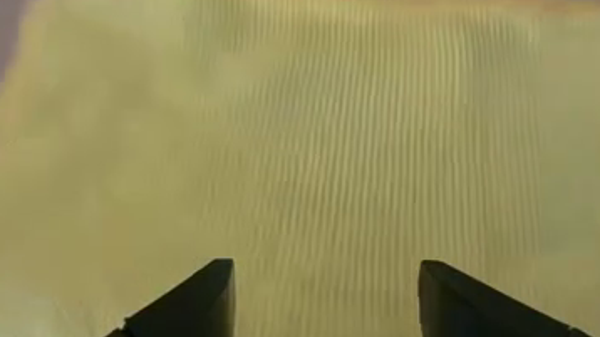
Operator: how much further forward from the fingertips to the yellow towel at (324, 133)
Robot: 7 centimetres
